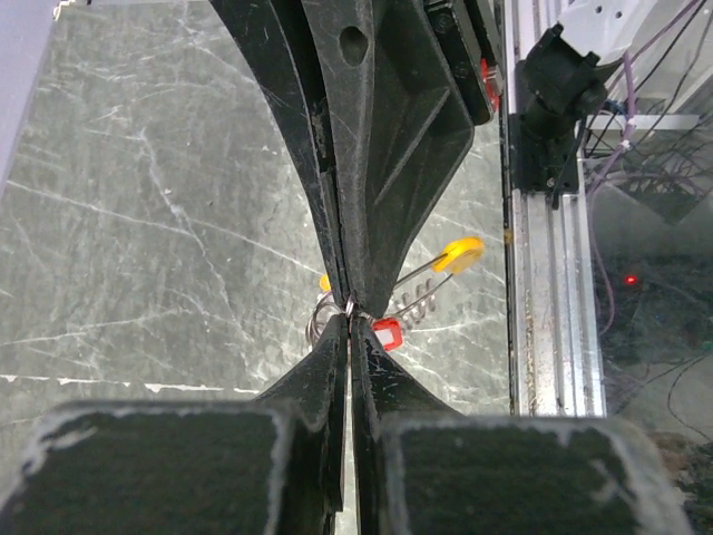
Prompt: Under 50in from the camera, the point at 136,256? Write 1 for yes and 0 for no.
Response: 1

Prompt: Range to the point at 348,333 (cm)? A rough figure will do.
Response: Approx. 14cm

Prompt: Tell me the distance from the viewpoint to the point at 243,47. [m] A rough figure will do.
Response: Approx. 0.13m

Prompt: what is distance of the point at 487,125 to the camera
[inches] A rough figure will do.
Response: Approx. 23in

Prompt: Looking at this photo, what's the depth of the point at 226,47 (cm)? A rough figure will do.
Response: Approx. 67cm

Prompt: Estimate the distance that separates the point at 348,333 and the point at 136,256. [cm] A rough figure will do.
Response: Approx. 53cm

